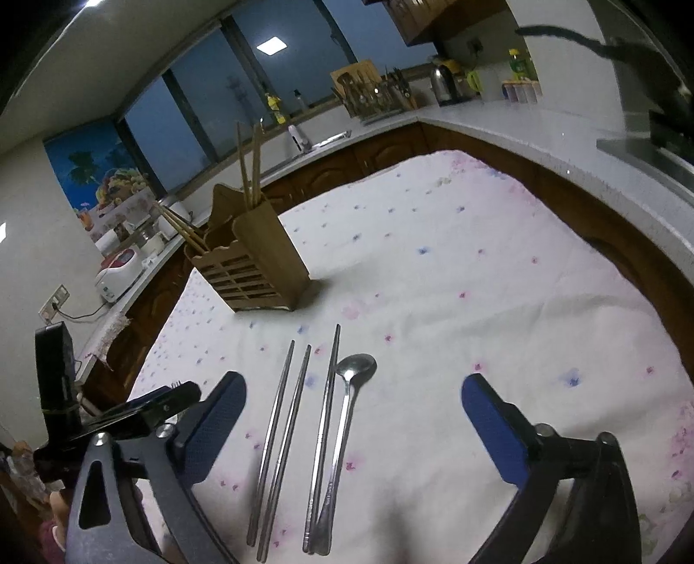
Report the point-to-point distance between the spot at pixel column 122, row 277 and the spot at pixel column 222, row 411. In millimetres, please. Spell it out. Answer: One thousand five hundred forty millimetres
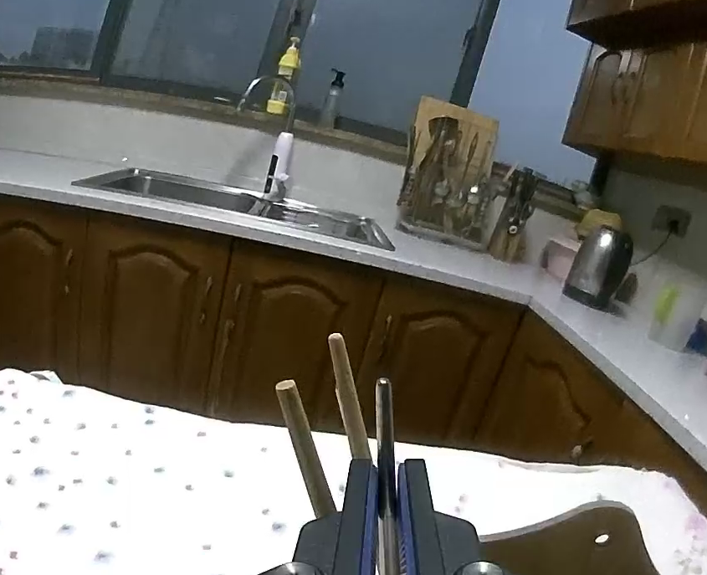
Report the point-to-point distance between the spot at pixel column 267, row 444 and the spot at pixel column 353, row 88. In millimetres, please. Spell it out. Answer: One thousand five hundred sixty-five millimetres
